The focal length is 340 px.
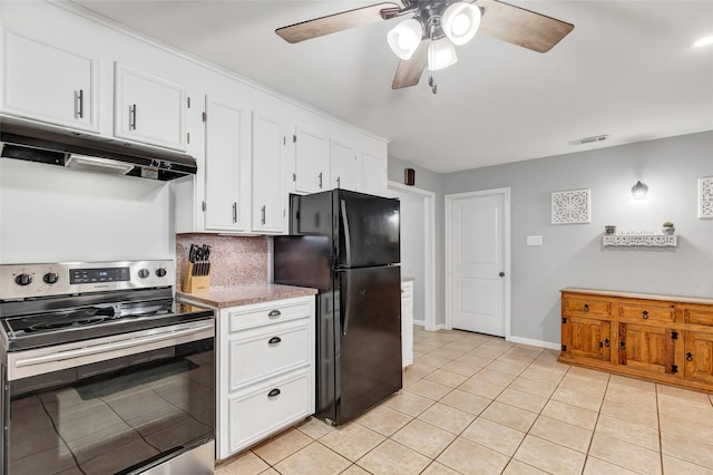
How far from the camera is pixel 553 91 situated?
2.56 metres

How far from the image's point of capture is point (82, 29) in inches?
68.6

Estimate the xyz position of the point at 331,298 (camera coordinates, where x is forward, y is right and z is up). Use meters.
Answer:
(2.44, -0.18, -0.43)

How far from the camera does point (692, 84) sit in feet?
8.00

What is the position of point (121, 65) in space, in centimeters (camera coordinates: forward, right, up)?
(187, -128, 94)

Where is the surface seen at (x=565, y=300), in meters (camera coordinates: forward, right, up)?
(3.82, 2.34, -0.70)

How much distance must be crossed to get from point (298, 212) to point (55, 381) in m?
1.70

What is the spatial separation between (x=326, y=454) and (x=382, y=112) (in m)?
2.60

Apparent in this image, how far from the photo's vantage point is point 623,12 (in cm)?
170

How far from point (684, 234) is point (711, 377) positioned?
1356mm

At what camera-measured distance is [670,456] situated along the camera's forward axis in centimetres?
208

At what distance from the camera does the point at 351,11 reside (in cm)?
134

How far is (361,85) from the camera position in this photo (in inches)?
97.3

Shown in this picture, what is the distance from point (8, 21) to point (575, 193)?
195 inches

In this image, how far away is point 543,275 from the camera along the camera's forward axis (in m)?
4.36

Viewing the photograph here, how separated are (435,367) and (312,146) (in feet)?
8.41

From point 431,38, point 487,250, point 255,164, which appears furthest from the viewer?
point 487,250

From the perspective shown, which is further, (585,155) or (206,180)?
(585,155)

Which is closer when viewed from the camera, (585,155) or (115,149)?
(115,149)

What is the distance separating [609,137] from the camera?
11.7 feet

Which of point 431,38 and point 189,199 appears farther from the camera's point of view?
point 189,199

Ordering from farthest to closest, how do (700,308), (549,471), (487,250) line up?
(487,250) → (700,308) → (549,471)

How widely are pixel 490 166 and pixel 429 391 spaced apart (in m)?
3.25
